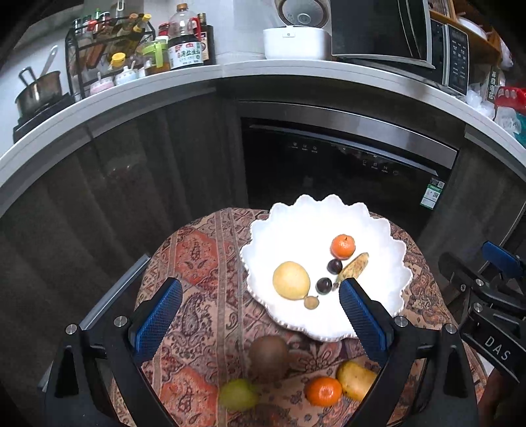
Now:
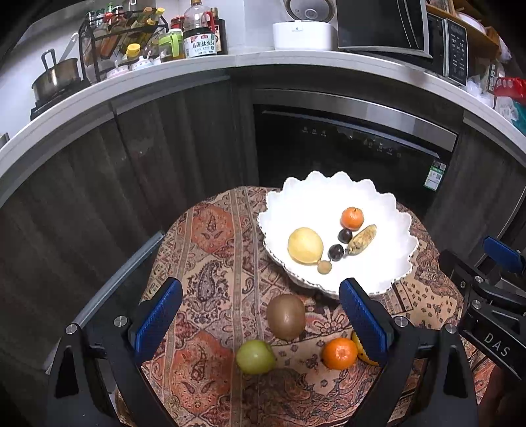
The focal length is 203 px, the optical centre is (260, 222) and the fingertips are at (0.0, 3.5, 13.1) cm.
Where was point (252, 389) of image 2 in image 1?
[237, 422]
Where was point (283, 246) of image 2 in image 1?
[267, 281]
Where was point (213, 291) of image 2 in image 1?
[196, 326]
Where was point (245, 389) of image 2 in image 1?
[230, 421]
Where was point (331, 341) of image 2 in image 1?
[316, 378]
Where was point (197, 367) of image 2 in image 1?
[184, 400]
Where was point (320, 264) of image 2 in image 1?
[307, 300]
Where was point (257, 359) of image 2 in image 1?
[241, 394]
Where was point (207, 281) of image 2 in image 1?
[191, 315]
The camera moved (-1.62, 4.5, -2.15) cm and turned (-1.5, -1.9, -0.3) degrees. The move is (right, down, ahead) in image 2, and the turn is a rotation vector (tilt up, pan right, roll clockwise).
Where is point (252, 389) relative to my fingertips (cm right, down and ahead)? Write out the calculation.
Match in image 1: (237, 422)
Lens distortion: too large to triangulate
Estimated depth: about 19.7 cm
Right of the camera: about -1.0 cm
Down from the camera: about 21.6 cm
From the fingertips = (right, down, depth) - fingertips = (-1.0, 21.6, 19.7) - (0.0, 3.5, 13.1) = (-1.0, 18.1, 6.6) cm
Is that point where the fingertips would close? no
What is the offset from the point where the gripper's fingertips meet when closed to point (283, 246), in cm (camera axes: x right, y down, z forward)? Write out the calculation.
Match in image 1: (267, 281)
Lens distortion: too large to triangulate
Estimated depth: about 33.8 cm
Right of the camera = (x - centre x) * depth / focal length = (283 - 260) * 33.8 / 203 = 3.8 cm
Down from the camera = (y - centre y) * depth / focal length = (246 - 222) * 33.8 / 203 = 4.0 cm
From the fingertips = (right, down, depth) - fingertips = (3.8, 4.0, 33.8) - (0.0, 3.5, 13.1) = (3.8, 0.5, 20.7) cm
Is that point where the fingertips would close? no
